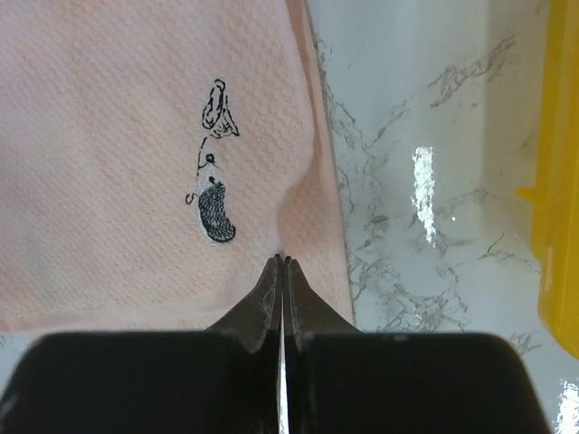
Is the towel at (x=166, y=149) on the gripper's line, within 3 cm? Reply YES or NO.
NO

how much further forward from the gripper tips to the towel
The gripper's remaining advance to be level with the towel is 7.2 cm.

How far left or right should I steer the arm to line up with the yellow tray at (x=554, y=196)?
Measured left/right from the fingertips, the yellow tray sits 8.5 cm right.

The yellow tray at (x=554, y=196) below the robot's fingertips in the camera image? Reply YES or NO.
NO.

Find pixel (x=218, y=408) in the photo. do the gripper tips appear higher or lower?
The gripper tips are higher in the photo.

